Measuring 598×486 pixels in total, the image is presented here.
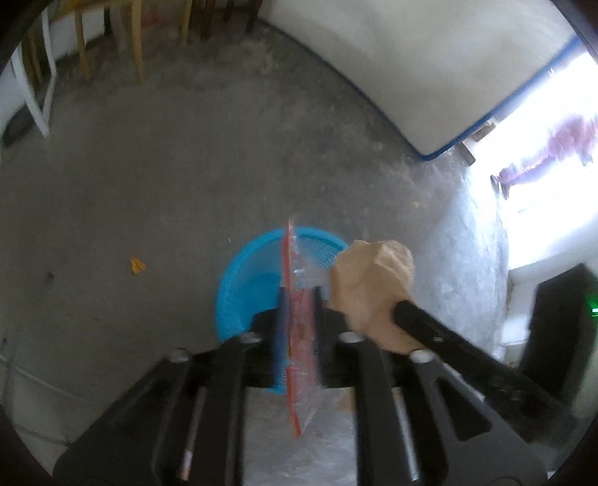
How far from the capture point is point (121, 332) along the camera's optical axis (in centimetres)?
36.2

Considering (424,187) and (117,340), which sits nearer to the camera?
(117,340)

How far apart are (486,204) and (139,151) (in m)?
1.770

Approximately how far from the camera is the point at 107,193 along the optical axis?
17.09 inches

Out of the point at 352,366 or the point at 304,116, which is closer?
the point at 352,366

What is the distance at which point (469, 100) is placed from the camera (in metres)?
0.600

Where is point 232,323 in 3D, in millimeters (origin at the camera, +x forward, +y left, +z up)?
(300, 97, -122)

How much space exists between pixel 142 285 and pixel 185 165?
0.325 meters

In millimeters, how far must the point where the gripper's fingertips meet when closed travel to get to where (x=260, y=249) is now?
220

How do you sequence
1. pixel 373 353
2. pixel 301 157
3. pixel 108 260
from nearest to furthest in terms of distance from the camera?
pixel 373 353 < pixel 108 260 < pixel 301 157

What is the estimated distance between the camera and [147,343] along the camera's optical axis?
0.379m

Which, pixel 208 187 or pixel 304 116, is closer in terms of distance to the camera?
pixel 208 187

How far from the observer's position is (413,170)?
871mm

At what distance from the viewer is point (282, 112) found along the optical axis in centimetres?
71.0

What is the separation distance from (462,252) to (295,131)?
87.0cm

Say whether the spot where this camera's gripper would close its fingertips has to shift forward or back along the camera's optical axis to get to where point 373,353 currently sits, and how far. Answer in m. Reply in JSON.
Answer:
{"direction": "back", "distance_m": 0.055}

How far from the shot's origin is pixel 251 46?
0.810m

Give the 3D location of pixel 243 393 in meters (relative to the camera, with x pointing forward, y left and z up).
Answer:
(0.061, 0.019, -0.051)

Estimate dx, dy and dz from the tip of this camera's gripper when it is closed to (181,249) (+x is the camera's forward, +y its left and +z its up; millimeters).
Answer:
(343, 273, 8)

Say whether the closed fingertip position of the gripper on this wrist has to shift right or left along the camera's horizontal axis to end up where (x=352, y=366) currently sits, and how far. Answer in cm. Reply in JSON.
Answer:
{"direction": "right", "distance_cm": 2.0}

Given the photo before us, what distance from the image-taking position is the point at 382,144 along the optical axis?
845 millimetres

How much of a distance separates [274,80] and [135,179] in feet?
2.126

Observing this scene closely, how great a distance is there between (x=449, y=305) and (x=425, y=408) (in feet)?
2.898

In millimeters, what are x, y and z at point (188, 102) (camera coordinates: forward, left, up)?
(599, 372, 450)

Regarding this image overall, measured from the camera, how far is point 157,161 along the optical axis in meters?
0.510

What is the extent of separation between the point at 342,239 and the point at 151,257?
0.493 meters

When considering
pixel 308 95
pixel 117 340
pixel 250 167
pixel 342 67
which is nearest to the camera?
pixel 117 340
